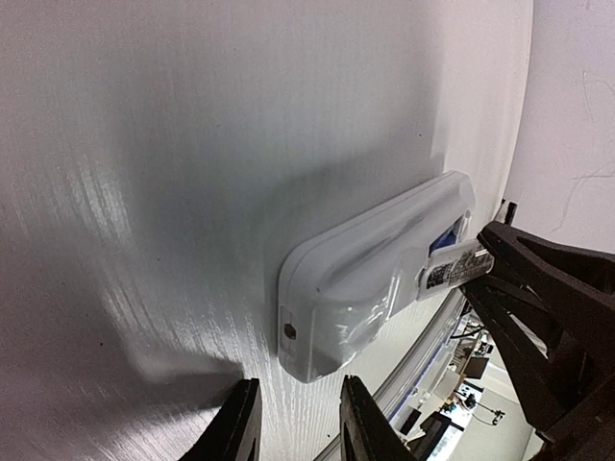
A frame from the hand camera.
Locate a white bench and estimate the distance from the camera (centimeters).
x=145, y=144, 5 centimetres
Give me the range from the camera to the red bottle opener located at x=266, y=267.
Red bottle opener not visible
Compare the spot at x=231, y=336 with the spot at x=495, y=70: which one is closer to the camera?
The spot at x=231, y=336
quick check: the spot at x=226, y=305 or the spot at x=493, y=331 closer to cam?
The spot at x=226, y=305
